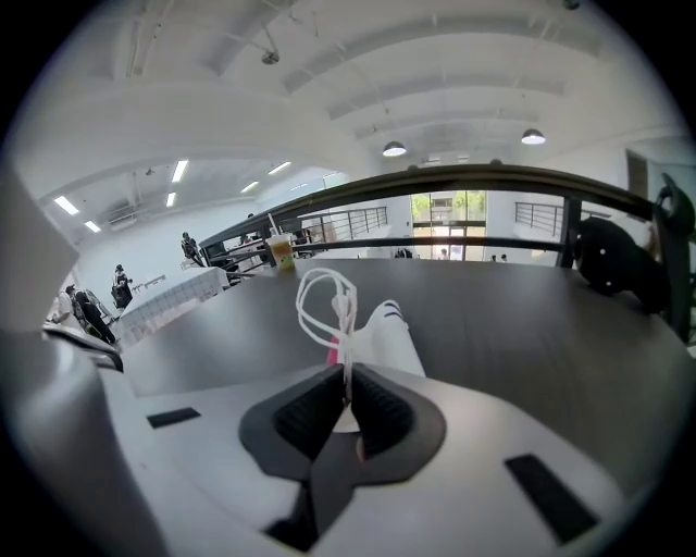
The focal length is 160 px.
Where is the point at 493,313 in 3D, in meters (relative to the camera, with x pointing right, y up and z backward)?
(0.224, -0.049, -0.205)

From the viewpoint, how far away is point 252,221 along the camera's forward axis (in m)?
0.92

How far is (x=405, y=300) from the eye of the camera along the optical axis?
0.952ft

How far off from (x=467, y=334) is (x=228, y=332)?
1.341 ft

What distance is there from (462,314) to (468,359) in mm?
88

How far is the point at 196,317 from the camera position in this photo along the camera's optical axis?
1.172 feet

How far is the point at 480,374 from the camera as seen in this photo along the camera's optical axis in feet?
0.43

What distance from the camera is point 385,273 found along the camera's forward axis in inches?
16.56

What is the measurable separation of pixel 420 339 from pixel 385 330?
64mm

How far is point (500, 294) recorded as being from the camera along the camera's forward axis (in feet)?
0.79

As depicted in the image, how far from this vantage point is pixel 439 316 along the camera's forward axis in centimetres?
23.4

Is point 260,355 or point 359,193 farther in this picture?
point 359,193

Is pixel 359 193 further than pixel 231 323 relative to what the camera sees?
Yes

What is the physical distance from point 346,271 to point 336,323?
24.3 centimetres

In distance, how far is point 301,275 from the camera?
1.689ft

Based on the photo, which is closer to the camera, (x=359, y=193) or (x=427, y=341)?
(x=427, y=341)

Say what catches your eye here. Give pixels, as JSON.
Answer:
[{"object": "dark railing", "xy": [491, 177]}]

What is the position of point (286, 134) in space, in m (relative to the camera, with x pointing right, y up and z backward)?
(-1.209, 2.877, -2.451)
